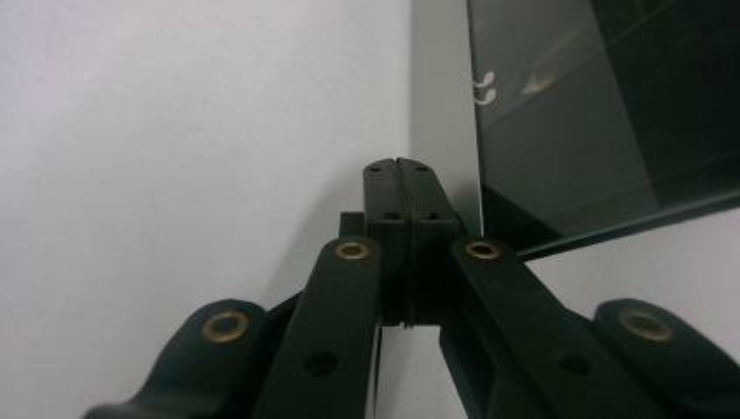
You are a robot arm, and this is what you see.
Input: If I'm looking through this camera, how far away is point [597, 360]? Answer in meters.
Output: 0.051 meters
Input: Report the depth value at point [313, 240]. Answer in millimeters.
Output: 104 millimeters
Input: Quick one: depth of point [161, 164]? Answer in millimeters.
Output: 102 millimeters
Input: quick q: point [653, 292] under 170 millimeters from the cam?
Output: yep
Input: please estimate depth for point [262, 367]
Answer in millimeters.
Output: 57 millimeters
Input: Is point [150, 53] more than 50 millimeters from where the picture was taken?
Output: yep
